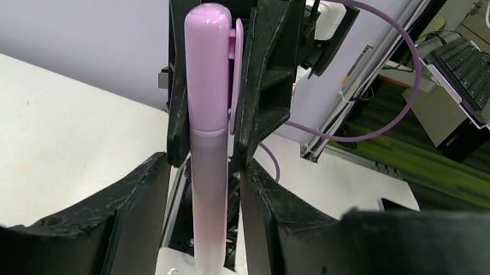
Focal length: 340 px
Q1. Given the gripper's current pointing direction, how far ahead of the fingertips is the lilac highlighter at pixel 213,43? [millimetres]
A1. 7 mm

